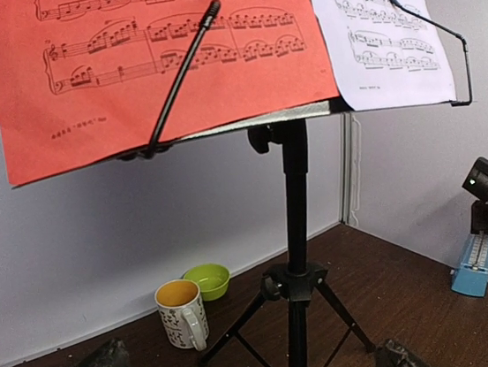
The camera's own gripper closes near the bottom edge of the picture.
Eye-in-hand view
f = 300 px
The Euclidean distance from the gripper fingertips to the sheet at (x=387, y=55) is 24.6 cm.
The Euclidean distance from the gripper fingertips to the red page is 14.7 cm.
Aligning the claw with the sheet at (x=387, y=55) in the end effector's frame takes 11.5 cm right and 11.5 cm up.
